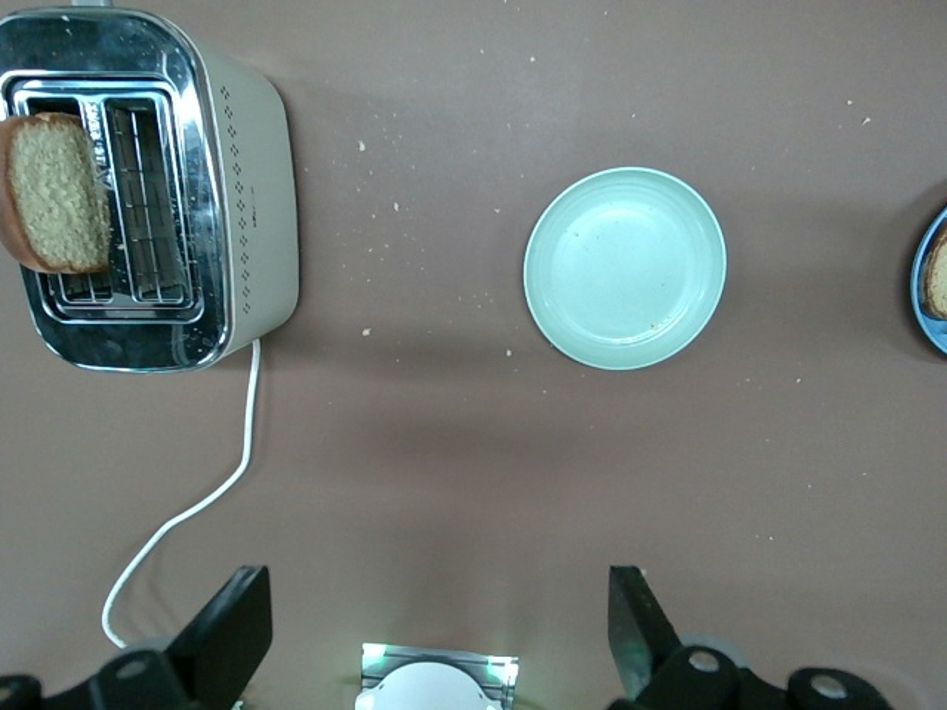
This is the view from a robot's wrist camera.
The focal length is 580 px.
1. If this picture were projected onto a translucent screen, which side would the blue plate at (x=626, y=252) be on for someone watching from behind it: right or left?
left
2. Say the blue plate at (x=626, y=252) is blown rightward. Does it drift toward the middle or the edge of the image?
the edge
